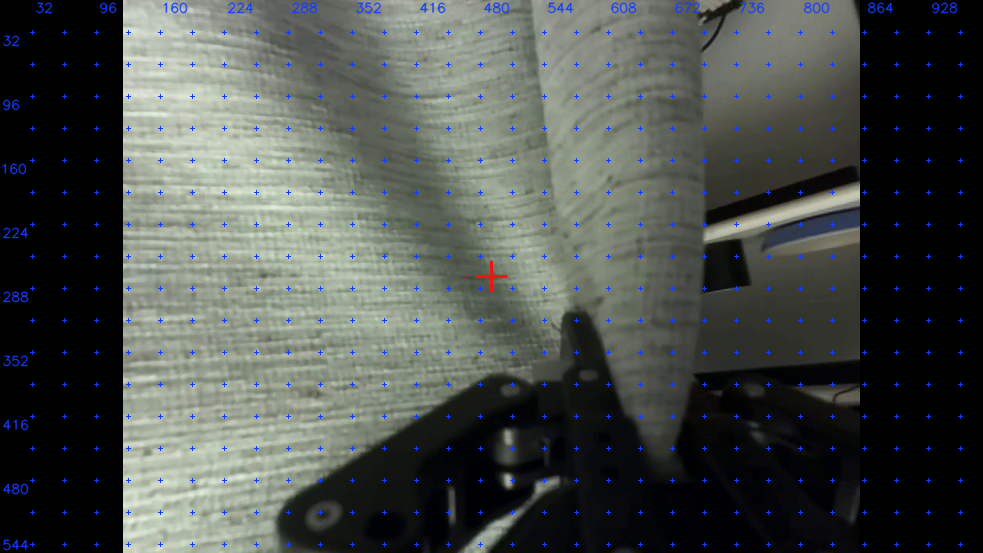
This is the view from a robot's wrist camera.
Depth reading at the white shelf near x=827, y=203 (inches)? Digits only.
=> 40.8
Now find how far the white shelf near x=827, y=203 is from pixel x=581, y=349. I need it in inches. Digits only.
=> 42.7
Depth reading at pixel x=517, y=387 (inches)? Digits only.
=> 4.8
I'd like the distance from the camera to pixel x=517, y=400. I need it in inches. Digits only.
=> 4.6
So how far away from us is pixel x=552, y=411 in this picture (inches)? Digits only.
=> 4.8
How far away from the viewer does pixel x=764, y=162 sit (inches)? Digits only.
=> 53.3
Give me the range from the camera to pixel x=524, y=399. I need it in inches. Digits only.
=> 4.6
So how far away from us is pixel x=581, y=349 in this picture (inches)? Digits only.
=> 5.4
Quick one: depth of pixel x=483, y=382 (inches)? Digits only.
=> 4.8
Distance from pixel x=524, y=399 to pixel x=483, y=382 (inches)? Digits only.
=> 0.4
